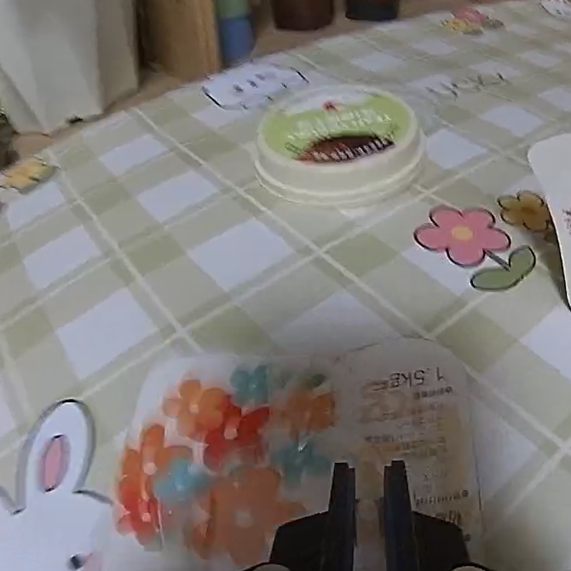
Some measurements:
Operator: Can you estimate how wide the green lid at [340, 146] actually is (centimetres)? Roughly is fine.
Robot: approx. 8 cm
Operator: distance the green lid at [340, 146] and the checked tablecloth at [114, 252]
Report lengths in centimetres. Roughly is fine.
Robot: approx. 11 cm
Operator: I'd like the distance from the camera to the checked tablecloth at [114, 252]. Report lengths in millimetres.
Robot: approx. 216 mm
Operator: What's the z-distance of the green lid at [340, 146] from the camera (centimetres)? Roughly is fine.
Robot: approx. 23 cm
